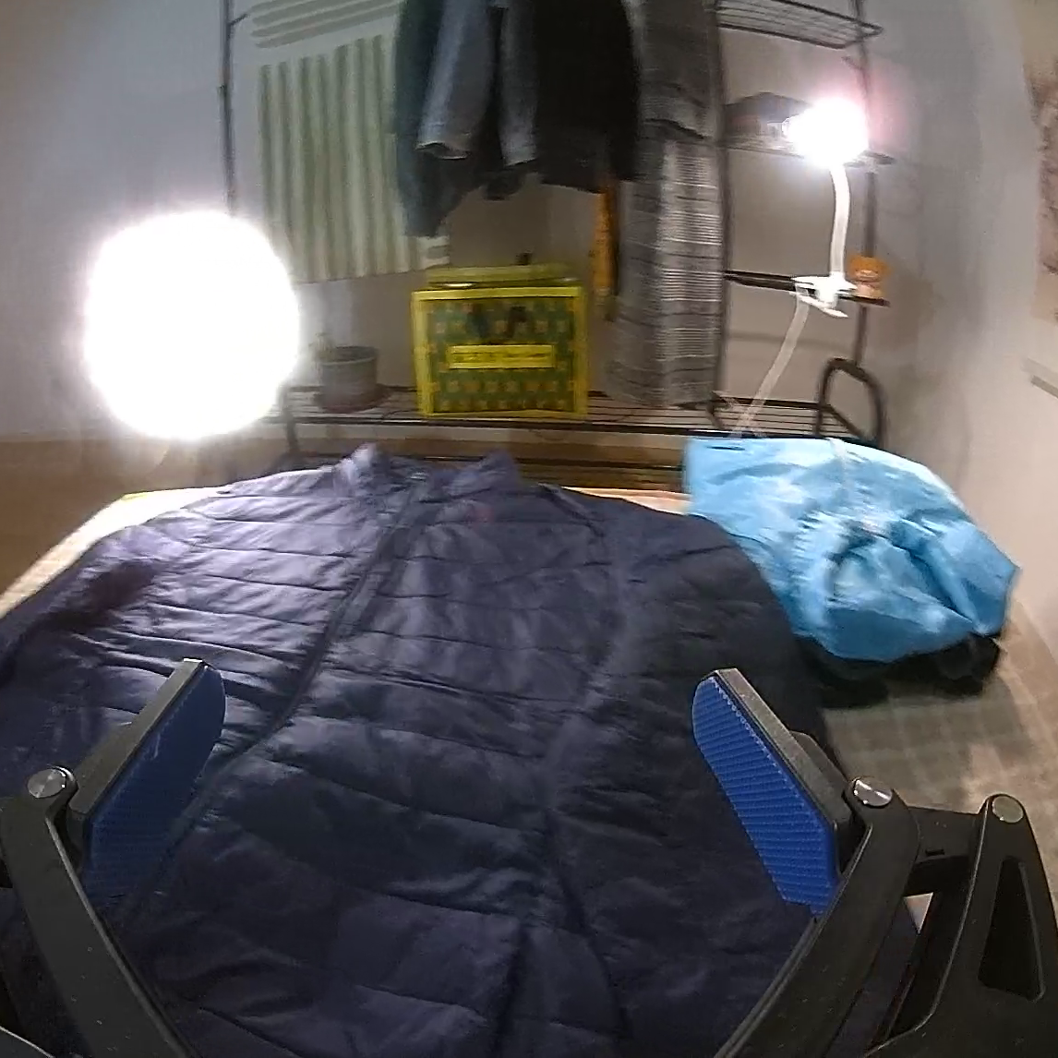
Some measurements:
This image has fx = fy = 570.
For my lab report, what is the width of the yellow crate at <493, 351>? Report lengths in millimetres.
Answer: 345
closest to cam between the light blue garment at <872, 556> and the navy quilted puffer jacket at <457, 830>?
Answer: navy quilted puffer jacket
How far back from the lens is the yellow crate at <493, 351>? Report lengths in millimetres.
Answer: 1103
